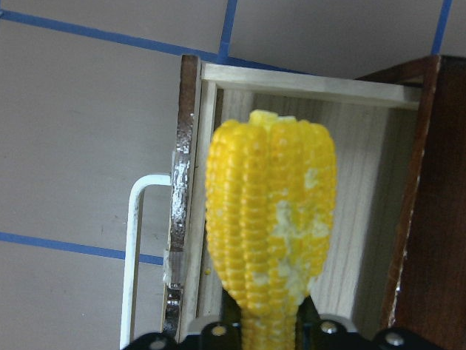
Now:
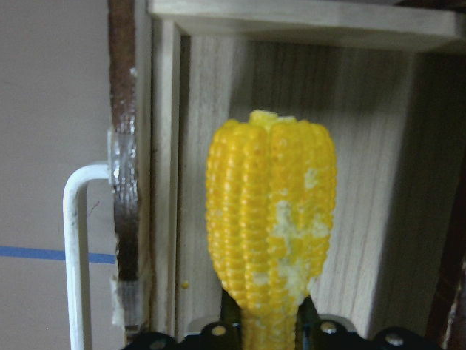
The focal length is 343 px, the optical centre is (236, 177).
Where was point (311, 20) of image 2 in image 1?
[305, 87]
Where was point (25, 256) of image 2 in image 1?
[74, 252]
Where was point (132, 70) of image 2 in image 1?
[191, 115]
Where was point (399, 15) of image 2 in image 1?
[364, 86]
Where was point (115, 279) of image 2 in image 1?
[168, 250]
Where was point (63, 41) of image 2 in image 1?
[123, 83]
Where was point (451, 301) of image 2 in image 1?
[397, 279]
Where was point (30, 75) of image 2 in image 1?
[96, 107]
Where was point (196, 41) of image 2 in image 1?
[227, 92]
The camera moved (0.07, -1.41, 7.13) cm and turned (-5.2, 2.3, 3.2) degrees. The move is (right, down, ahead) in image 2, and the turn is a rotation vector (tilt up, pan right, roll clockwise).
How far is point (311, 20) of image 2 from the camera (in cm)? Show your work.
Same point in image 1: (305, 87)
Lens distortion: small
Corrected for the turn = (305, 87) rotated by (5.2, -2.3, -3.2) degrees = (286, 50)
Parallax in y = 50 - 20 = 30 px
Pixels from centre = 50 - 177 = -127 px
Depth = (focal length × move down - pixels from centre × move ahead) / parallax = (343 × (-1.41) - (-127) × 7.13) / 30 = (-483.63 - (-905.51)) / 30 = 421.88 / 30 = 14.1 cm
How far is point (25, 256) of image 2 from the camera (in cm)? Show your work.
Same point in image 1: (74, 252)
Lens distortion: small
Corrected for the turn = (74, 252) rotated by (5.2, -2.3, -3.2) degrees = (63, 230)
Parallax in x = 63 - 25 = 38 px
Pixels from centre = 63 - 236 = -173 px
Depth = (focal length × move right - pixels from centre × move ahead) / parallax = (343 × 0.07 - (-173) × 7.13) / 38 = (24.01 - (-1233.49)) / 38 = 1257.5 / 38 = 33.1 cm
